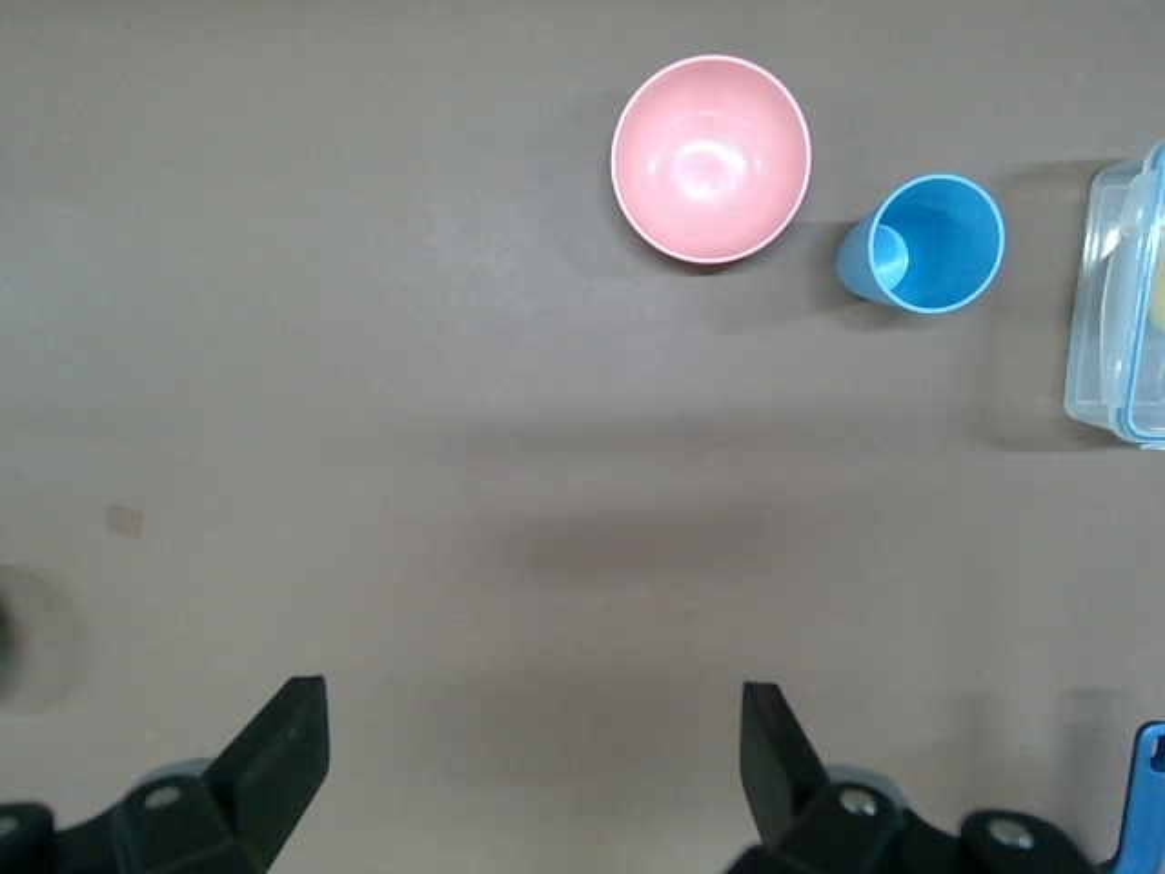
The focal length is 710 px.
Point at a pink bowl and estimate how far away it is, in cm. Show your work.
Location: (710, 150)
Opposite edges: (710, 55), (710, 263)
Apparent size = 263 - 55 = 208 px
Actual size ~ 13.6 cm
Depth = focal length * actual size / apparent size = 710 * 13.6 / 208 = 46.4 cm
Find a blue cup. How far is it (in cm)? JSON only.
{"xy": [923, 254], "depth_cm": 50.4}
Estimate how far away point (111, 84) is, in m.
0.525
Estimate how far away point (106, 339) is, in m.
0.555
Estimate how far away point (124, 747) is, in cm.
61.2
